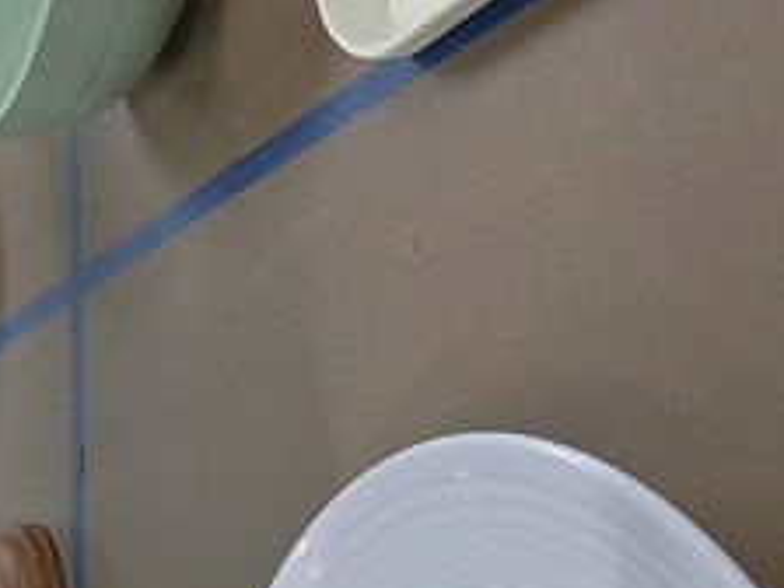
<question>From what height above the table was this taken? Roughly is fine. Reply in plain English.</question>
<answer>The camera is 21 cm above the table.</answer>
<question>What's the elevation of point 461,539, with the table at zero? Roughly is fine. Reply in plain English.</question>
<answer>Point 461,539 is 3 cm above the table.</answer>
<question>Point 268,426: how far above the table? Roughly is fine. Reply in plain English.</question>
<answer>Measured up from the table, point 268,426 is at 0 cm.</answer>
